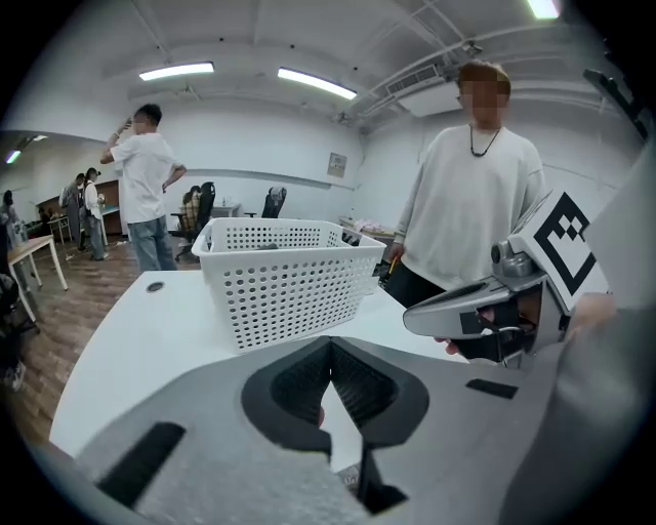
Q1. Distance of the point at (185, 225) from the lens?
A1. Around 168.4 cm.

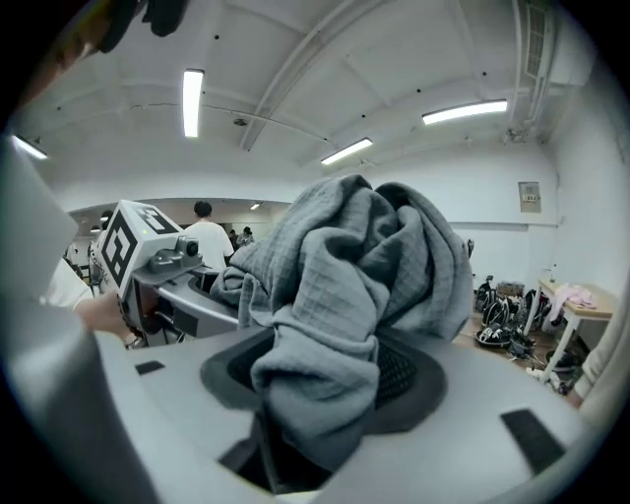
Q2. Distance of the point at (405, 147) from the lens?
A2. Around 256.6 cm.

